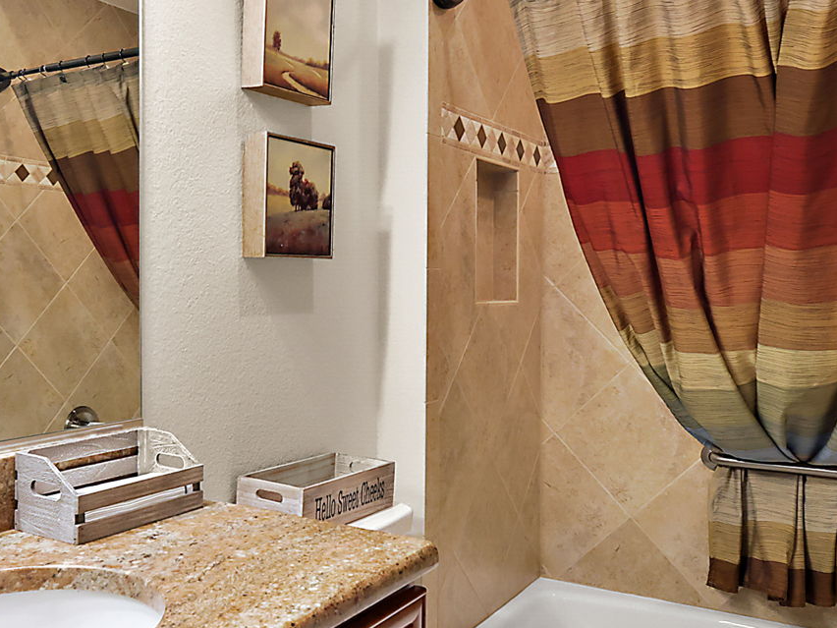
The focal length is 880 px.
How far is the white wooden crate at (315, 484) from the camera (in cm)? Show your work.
Edge pixels: (236, 478), (393, 501)
Actual size ≈ 30.9 cm
Apparent size = √((393 − 236)² + (501 − 478)²) = 159 px
Distance from the camera = focal length × actual size / apparent size = 880 × 30.9 / 159 = 171.0 cm
